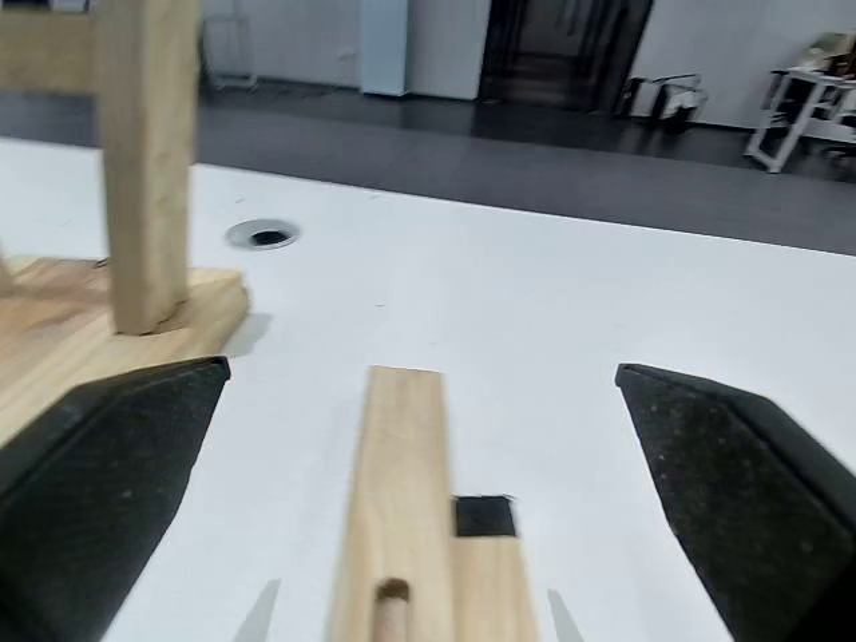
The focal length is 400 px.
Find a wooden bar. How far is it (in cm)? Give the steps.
Position in the image: (399, 534)
Opposite edges: (351, 504), (451, 504)
Size in pixels = 451 - 351 = 100 px
True size ≈ 3.4 cm
Distance = focal length · true size / size in pixels = 400 · 3.4 / 100 = 13.6 cm
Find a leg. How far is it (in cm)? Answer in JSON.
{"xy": [147, 63], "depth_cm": 14.5}
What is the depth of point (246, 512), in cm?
15.1
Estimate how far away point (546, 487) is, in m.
0.166
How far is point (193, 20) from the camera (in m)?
0.152
